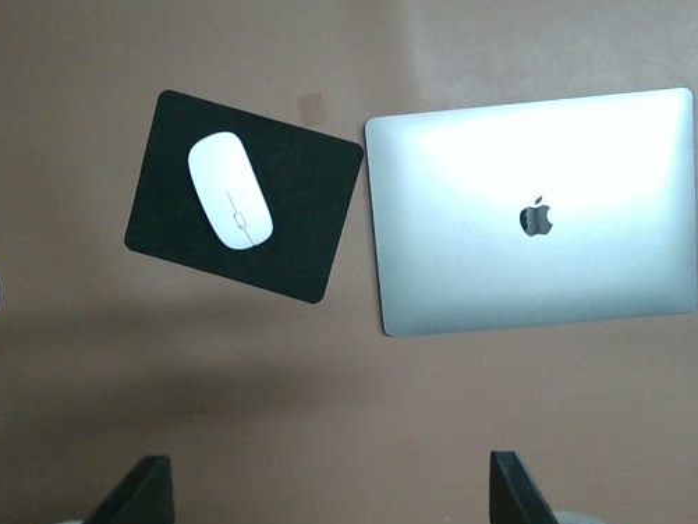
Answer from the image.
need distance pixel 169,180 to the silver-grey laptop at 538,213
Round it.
Roughly 14 inches.
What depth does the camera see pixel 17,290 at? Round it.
Roughly 22 inches.
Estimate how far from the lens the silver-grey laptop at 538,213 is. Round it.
Roughly 20 inches.
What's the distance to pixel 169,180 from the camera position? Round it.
Roughly 21 inches.
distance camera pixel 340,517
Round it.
Roughly 22 inches.
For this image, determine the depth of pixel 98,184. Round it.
Roughly 21 inches.
